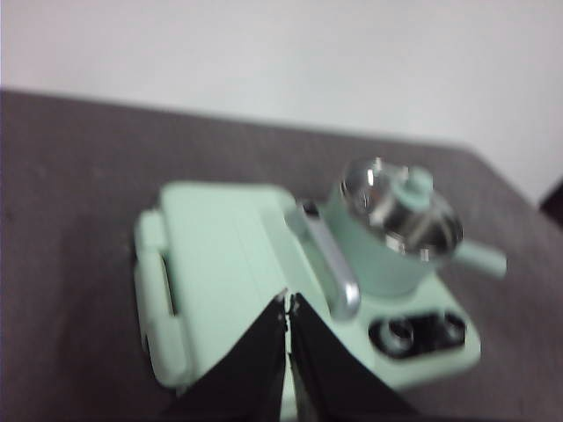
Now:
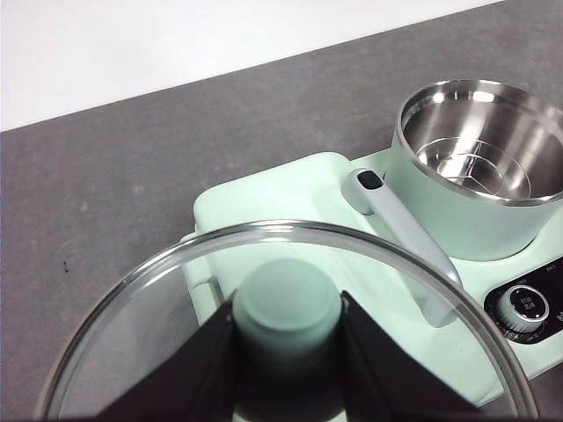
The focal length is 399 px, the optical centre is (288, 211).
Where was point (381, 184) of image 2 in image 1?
[319, 217]
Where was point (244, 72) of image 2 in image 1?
[217, 119]
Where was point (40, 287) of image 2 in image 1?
out of view
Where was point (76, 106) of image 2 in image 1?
[59, 90]
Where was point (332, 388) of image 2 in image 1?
moved
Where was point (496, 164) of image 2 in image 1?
[398, 237]
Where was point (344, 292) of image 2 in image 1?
moved
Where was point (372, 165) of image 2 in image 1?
hidden
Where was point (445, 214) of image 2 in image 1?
[358, 252]
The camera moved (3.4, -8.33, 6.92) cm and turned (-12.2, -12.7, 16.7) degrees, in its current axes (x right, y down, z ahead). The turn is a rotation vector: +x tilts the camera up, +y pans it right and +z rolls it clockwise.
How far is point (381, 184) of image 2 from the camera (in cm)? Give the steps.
Match in image 1: (319, 217)
Lens distortion: small
With the camera's turn undone = (319, 217) rotated by (12.2, 12.7, -16.7) degrees = (399, 107)
Parallax in y = 107 − 184 = -77 px
Pixels from centre = 107 − 211 = -104 px
Depth = (focal length × move down − pixels from centre × move ahead) / parallax = (399 × (-8.33) − (-104) × 6.92) / (-77) = (-3323.67 − (-719.68)) / (-77) = -2603.99 / (-77) = 33.8 cm
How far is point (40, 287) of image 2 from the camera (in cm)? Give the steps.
Match in image 1: out of view, so can't triangulate
Estimated depth ≈ 41.5 cm
